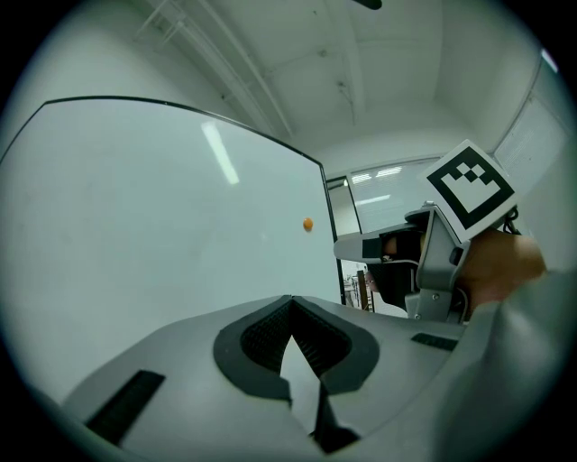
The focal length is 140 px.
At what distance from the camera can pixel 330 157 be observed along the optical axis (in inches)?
67.20

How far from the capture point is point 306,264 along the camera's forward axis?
31.7 cm

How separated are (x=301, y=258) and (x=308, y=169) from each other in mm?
298

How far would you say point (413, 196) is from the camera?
44.73 inches

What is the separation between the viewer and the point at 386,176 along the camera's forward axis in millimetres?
1291

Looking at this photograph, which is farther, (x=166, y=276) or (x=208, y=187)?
(x=208, y=187)

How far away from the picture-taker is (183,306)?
15.7 cm

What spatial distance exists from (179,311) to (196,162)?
26.6 centimetres

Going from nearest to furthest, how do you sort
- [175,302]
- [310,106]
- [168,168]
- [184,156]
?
[175,302], [168,168], [184,156], [310,106]

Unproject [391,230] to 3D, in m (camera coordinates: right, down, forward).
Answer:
(0.090, 0.001, 0.105)

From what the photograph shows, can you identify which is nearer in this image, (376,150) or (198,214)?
(198,214)

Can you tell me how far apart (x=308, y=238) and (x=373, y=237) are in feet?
0.759

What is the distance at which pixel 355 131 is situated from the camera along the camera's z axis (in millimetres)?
1638

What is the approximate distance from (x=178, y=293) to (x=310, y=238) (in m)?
0.300

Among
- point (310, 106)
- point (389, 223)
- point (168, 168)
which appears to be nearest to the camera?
point (168, 168)

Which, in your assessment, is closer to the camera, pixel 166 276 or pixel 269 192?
pixel 166 276

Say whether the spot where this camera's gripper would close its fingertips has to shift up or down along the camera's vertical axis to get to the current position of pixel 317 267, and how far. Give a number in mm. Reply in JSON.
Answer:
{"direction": "down", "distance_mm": 44}

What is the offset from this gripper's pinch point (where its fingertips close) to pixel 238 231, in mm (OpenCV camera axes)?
(-104, -49, 135)

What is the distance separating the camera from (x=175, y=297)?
15.5 cm

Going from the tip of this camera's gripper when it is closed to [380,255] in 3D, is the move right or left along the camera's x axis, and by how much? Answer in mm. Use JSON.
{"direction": "right", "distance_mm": 74}

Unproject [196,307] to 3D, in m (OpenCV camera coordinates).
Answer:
(-0.143, 0.120, 0.168)

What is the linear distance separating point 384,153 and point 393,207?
2.515 ft

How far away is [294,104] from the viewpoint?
1.643 meters

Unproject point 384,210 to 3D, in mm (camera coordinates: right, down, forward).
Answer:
(977, -191, 1243)

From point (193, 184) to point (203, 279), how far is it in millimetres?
169

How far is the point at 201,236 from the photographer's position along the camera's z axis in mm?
204

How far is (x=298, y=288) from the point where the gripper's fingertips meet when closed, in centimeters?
19.1
